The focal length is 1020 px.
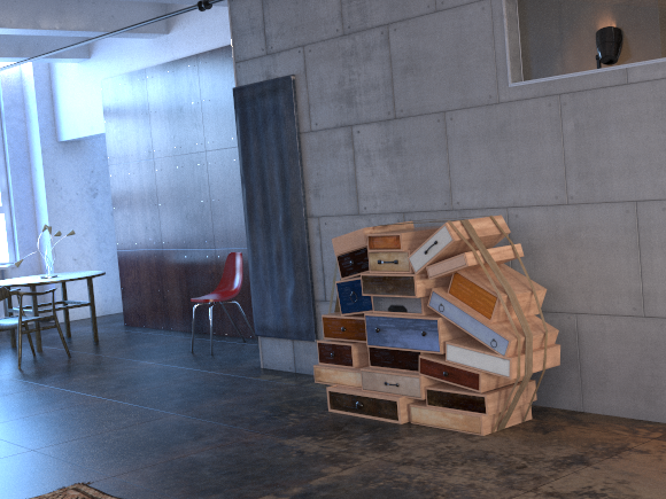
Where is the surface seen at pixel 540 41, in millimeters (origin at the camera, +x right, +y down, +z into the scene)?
(1342, -1347, 6534)

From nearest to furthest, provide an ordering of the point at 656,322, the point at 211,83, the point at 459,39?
the point at 656,322 → the point at 459,39 → the point at 211,83

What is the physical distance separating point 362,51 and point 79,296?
802cm

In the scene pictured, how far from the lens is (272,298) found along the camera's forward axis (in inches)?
349

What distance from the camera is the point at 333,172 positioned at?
810 centimetres

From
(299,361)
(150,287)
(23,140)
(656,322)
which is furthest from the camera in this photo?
(23,140)

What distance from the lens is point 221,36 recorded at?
10.9 m

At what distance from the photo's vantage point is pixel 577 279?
21.0 feet

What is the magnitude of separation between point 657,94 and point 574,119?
1.96 feet

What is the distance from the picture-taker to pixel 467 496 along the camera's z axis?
16.4ft

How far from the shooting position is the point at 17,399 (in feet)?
28.6

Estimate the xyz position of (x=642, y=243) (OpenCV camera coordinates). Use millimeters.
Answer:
(1841, -34, 5993)

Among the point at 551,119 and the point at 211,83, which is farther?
the point at 211,83

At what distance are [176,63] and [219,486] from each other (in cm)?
702

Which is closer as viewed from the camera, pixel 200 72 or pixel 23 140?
pixel 200 72

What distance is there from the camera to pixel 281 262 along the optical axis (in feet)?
28.5

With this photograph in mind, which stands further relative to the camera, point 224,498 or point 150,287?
point 150,287

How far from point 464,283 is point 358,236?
96 centimetres

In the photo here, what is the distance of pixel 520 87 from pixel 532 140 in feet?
1.16

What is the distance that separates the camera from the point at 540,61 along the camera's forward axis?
21.5 ft

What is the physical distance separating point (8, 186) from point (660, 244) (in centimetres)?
1060

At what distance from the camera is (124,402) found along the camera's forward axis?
8183 mm

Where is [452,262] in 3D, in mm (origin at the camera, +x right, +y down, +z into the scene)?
(725, 76, 6121)
